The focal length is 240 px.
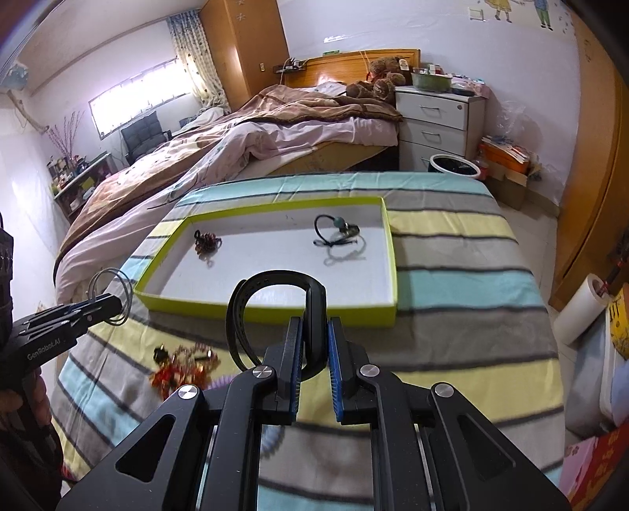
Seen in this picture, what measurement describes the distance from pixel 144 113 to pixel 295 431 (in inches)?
123.85

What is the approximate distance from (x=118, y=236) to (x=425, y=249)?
0.770 meters

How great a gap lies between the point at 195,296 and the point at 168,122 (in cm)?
292.3

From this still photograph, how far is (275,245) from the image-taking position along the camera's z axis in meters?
0.285

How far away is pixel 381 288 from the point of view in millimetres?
215

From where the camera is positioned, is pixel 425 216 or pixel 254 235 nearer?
pixel 425 216

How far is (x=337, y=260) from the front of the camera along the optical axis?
0.821ft

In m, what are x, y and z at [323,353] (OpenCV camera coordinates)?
(0.005, 0.042, 0.107)

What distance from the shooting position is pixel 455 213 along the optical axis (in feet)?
0.891

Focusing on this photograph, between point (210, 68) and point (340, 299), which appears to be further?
point (210, 68)

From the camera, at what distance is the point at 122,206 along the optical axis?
0.645 meters

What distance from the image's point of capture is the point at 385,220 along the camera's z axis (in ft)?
0.784

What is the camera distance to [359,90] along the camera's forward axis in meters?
1.093

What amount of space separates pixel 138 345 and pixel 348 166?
107.8cm

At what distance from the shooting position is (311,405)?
0.155 meters

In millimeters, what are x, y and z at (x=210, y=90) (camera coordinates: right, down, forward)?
(-1171, -1992, 2071)

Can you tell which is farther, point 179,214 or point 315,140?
point 315,140

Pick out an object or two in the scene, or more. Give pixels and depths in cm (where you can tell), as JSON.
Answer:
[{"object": "unmade bed", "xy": [275, 134], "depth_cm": 85.0}, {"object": "black strap band", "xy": [275, 299]}]
